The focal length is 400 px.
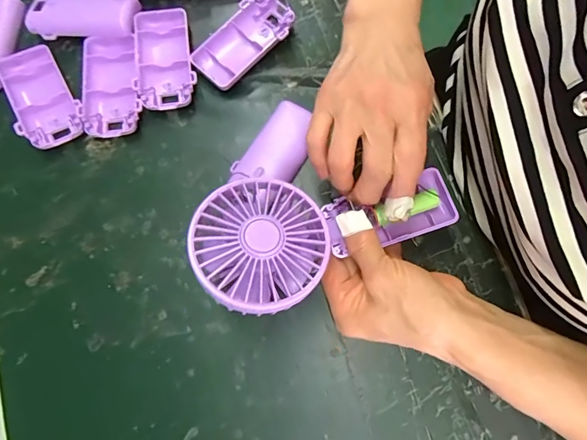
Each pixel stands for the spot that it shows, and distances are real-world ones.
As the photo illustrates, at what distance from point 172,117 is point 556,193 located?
0.297 meters

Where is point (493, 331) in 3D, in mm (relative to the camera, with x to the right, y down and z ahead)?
(118, 65, 226)

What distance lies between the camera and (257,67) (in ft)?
1.169

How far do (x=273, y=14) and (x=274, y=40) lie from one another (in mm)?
37

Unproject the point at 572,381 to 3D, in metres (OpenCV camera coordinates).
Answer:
(0.165, 0.095, 0.223)

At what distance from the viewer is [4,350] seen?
323mm

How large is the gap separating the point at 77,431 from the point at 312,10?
395mm

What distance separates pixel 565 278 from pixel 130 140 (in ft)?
1.104

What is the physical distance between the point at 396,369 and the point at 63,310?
0.261 metres

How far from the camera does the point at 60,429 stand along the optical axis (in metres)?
0.308

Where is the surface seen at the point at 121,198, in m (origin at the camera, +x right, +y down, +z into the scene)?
(-0.142, -0.018, 0.344)

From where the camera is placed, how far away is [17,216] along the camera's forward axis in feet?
1.139

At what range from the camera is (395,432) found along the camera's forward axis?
287 millimetres

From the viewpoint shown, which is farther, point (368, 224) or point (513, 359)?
point (368, 224)

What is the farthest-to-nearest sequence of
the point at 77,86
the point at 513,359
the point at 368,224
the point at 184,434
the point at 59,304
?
the point at 77,86 > the point at 59,304 > the point at 184,434 > the point at 368,224 > the point at 513,359

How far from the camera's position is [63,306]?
0.328m

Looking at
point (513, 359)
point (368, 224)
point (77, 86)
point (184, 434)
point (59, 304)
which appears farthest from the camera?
point (77, 86)

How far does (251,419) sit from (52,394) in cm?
15.0

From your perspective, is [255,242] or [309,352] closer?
[255,242]

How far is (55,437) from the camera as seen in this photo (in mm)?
307

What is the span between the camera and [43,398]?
314mm

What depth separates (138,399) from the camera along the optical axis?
30.7 cm

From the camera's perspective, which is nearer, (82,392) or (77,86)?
(82,392)
